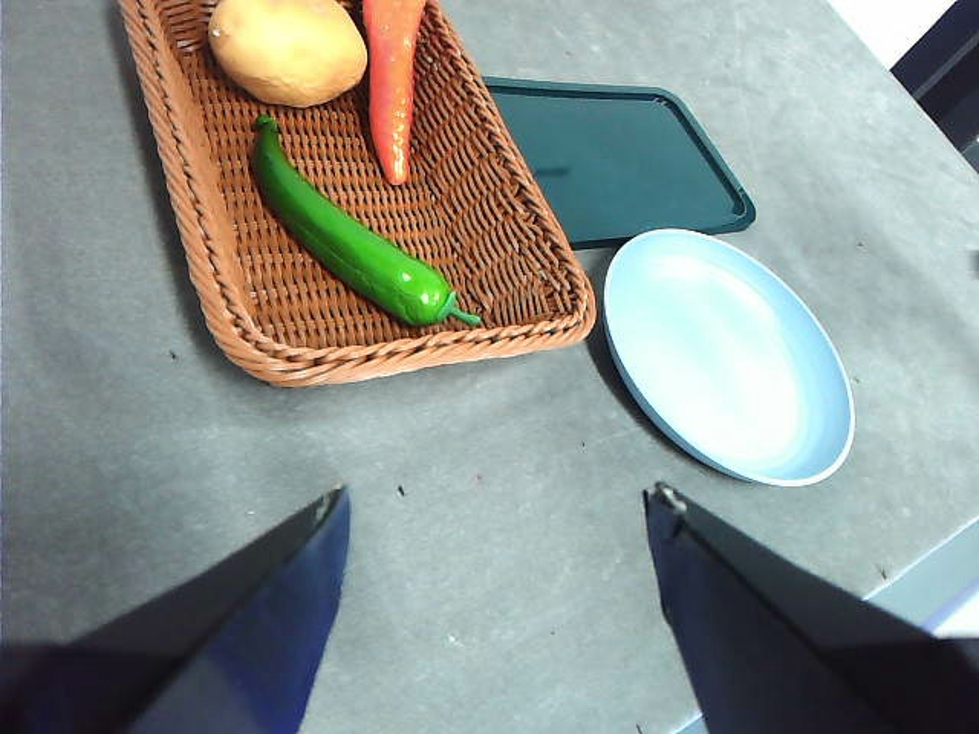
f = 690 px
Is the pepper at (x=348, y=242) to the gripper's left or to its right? left
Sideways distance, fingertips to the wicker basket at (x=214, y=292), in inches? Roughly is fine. left by 5
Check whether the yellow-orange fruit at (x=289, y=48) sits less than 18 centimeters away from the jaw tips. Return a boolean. false
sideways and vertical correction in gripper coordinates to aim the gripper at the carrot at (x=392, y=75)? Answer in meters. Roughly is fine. left by 0.06; up by 0.09
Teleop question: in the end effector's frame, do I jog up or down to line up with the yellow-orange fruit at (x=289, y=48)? up
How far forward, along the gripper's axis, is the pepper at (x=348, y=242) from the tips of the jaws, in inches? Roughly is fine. 9
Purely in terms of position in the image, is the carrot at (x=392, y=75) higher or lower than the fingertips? higher
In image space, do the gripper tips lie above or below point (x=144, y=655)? above
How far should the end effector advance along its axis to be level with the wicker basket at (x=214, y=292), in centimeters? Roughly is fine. 16
